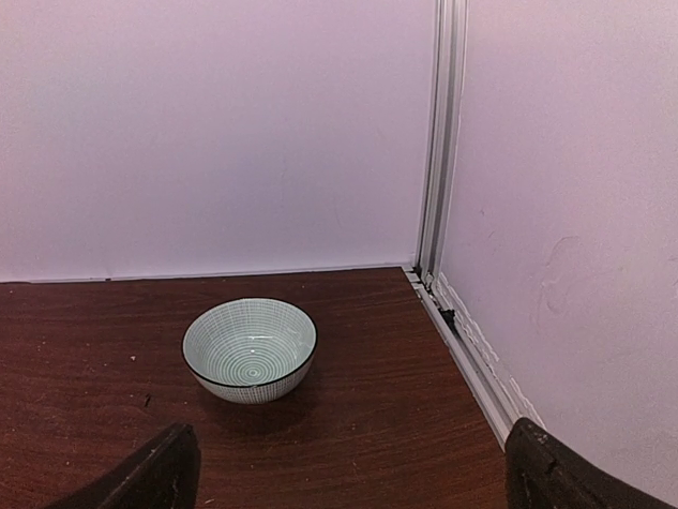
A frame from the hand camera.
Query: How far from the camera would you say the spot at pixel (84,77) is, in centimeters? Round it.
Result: 35 centimeters
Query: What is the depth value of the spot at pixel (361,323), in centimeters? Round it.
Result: 40 centimeters
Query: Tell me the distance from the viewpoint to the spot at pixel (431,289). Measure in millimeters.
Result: 516 millimeters
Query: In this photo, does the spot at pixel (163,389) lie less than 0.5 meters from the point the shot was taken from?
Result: yes
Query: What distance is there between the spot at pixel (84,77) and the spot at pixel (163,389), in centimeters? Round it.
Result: 40 centimeters
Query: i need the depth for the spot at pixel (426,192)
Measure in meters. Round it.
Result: 0.49 meters
